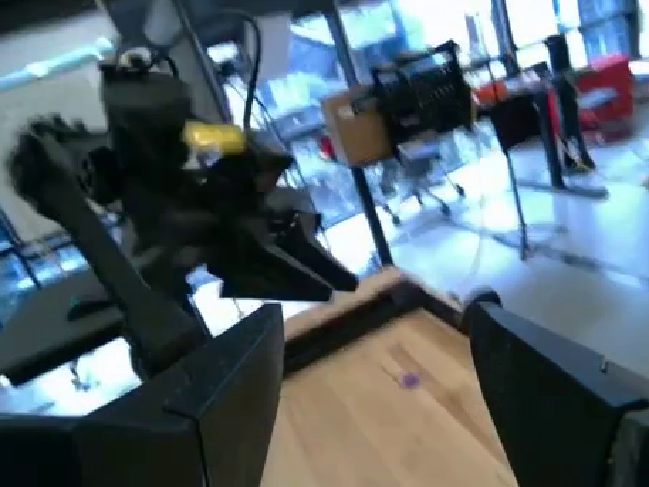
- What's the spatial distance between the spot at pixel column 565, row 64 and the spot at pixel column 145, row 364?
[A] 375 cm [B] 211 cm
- A
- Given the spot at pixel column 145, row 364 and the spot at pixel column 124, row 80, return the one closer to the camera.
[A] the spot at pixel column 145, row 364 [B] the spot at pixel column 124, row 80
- B
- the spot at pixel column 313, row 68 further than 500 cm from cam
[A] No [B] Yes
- A
